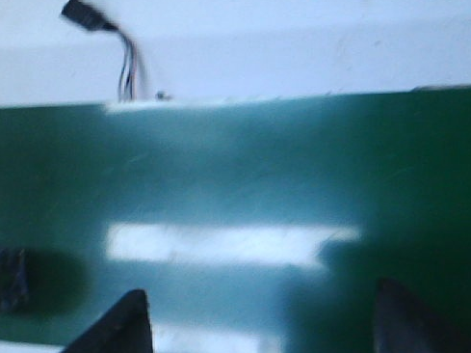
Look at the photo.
In the gripper frame, the vertical correction needed to align with the black plug at (79, 12) is 7.1 cm up.
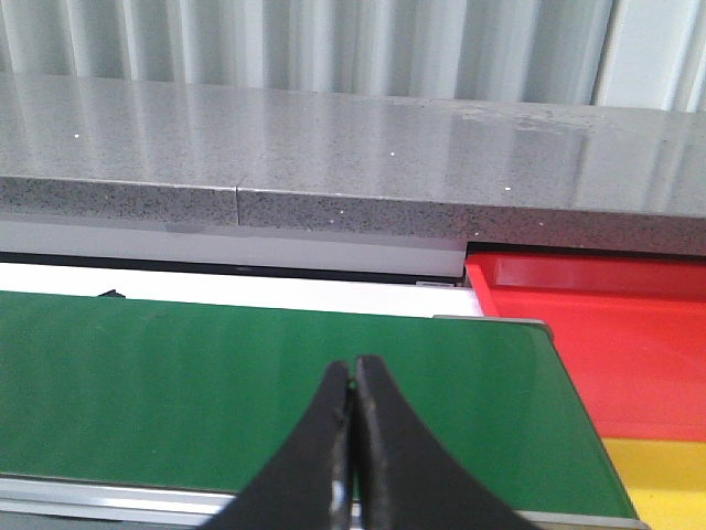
In the gripper frame, the vertical correction needed to align with the yellow tray at (663, 474) is 16.8 cm down.
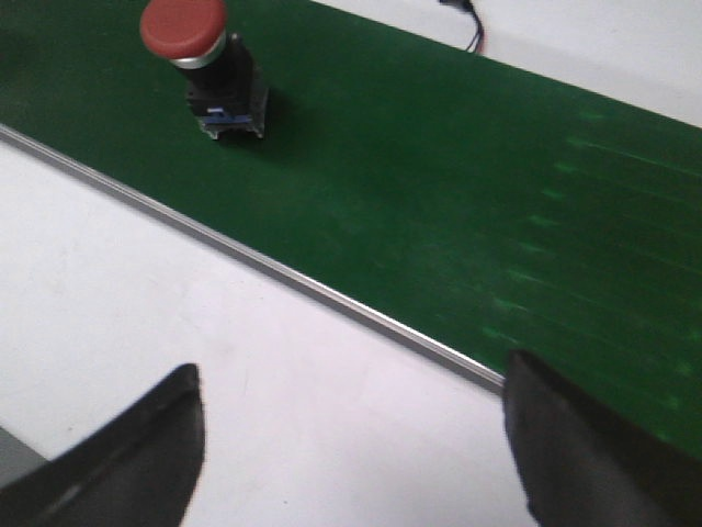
In the gripper frame, the vertical correction needed to align with the red button at (179, 27) is 7.8 cm up.
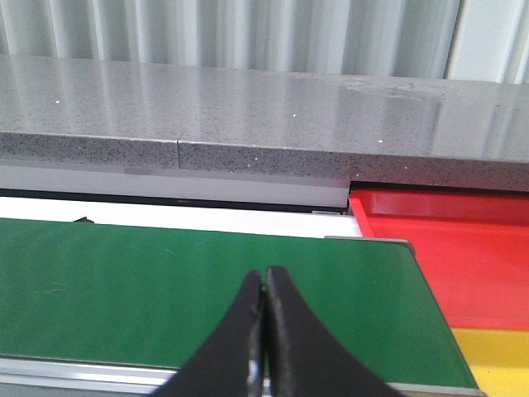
In the gripper frame, the vertical correction needed to align with the yellow tray at (497, 355) is 16.8 cm down.
